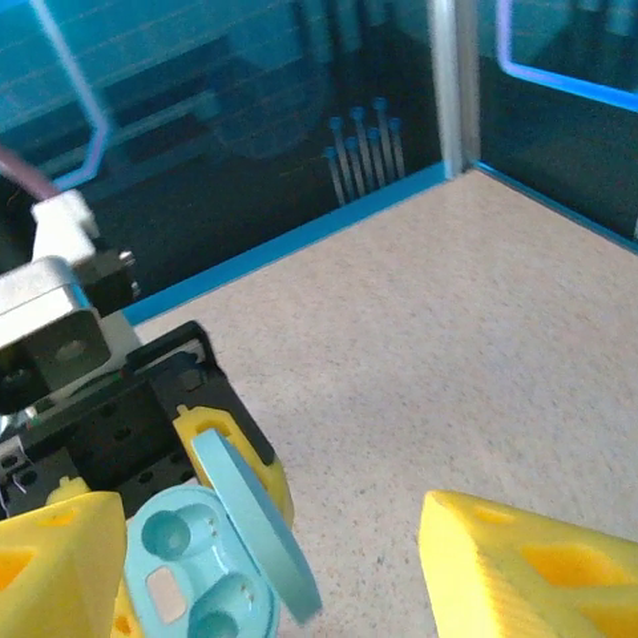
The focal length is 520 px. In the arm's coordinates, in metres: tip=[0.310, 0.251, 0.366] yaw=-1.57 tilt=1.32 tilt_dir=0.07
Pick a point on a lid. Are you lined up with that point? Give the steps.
Lid: pixel (263, 531)
Where the gripper would land if lowered vertically: below the picture
Offset right in the picture ≈ -0.012 m
Offset up in the picture ≈ 0.017 m
Picture right, in the arm's axes = (cos(yaw), sin(yaw)) = (cos(-1.57), sin(-1.57)) = (0.001, -1.000)
Picture up, in the arm's axes = (-sin(yaw), cos(yaw)) = (1.000, 0.001)
Move = offset right × picture right + offset up × picture up = -0.012 × (0.001, -1.000) + 0.017 × (1.000, 0.001) = (0.017, 0.012) m
New position = tip + move = (0.310, 0.251) + (0.017, 0.012) = (0.327, 0.263) m
Distance to move = √(0.017² + 0.012²) = 0.021 m
Lined up (within 0.02 m)? 0.021 ≥ 0.02, so no
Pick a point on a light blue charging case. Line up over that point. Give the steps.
Light blue charging case: pixel (215, 558)
Where the gripper would land if lowered vertically: below the picture
Offset right in the picture ≈ -0.035 m
Offset up in the picture ≈ 0.026 m
Picture right, in the arm's axes = (cos(yaw), sin(yaw)) = (cos(-1.57), sin(-1.57)) = (0.001, -1.000)
Picture up, in the arm's axes = (-sin(yaw), cos(yaw)) = (1.000, 0.001)
Move = offset right × picture right + offset up × picture up = -0.035 × (0.001, -1.000) + 0.026 × (1.000, 0.001) = (0.026, 0.035) m
New position = tip + move = (0.310, 0.251) + (0.026, 0.035) = (0.336, 0.286) m
Distance to move = √(0.026² + 0.035²) = 0.044 m
Lined up before the move (within 0.02 m)? 0.044 ≥ 0.02, so no
